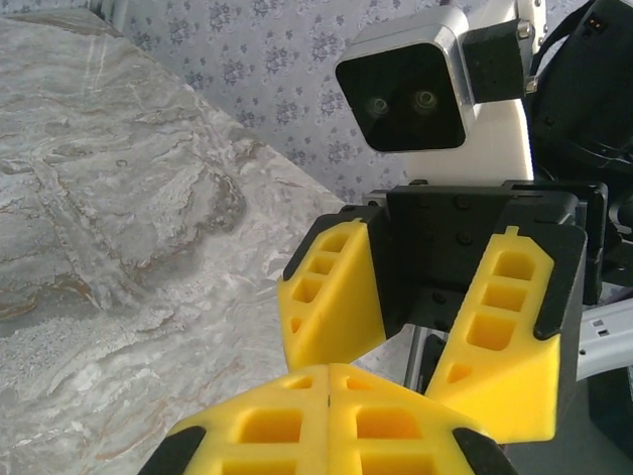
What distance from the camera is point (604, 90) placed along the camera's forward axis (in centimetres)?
16.5

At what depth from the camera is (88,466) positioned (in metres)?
0.284

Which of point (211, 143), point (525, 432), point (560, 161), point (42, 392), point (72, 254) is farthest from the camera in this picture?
point (211, 143)

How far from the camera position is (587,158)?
18.1 cm

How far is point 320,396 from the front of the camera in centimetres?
7.3

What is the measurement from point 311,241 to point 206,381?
0.871ft

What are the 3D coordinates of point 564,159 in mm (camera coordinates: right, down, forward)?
(118, -37, 185)

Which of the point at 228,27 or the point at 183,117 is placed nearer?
the point at 183,117

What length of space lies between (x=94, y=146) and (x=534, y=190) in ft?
1.594

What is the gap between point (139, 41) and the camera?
725mm

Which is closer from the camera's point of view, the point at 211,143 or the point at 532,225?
the point at 532,225

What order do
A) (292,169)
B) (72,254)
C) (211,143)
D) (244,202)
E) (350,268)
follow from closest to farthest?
1. (350,268)
2. (72,254)
3. (244,202)
4. (211,143)
5. (292,169)

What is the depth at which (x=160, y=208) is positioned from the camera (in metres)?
0.464

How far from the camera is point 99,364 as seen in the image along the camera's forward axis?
1.080ft

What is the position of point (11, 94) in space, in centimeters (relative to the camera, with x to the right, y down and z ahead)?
(-35.2, -16.5, 45.7)

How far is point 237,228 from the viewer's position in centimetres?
50.8

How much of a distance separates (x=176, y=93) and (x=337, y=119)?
0.860ft

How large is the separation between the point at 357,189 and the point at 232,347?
0.421 metres

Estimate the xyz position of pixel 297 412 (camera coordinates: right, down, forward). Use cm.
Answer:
(-0.3, 3.1, 6.9)

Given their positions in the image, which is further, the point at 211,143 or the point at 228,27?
the point at 228,27

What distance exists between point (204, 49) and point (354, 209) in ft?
2.123

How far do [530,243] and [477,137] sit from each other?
0.163 feet

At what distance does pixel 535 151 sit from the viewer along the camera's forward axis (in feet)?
0.640
